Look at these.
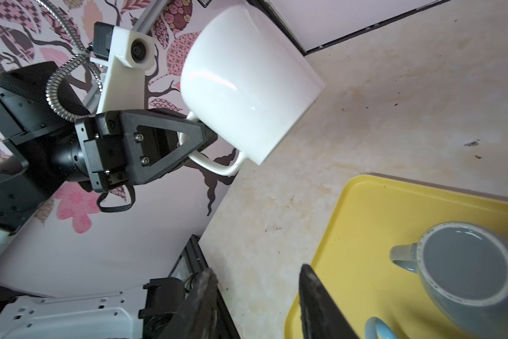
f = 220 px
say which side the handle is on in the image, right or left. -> Right.
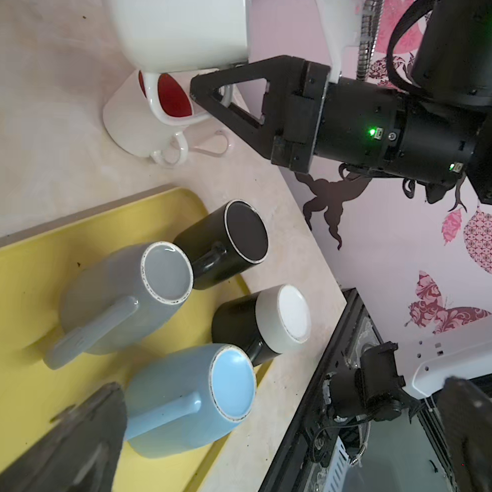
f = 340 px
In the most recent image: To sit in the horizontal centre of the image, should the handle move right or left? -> Right.
